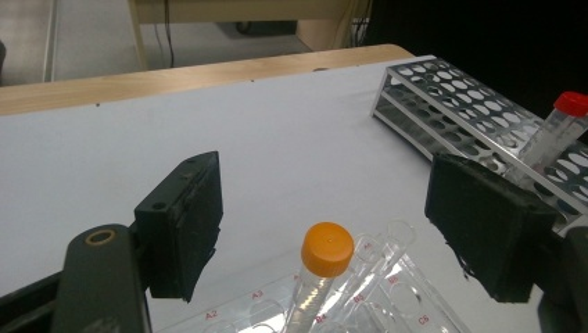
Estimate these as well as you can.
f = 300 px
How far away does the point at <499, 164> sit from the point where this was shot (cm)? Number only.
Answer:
29.9
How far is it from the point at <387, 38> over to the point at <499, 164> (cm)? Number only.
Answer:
130.4
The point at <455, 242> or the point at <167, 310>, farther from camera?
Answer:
point at <167, 310>
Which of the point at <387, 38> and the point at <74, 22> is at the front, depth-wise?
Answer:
point at <387, 38>
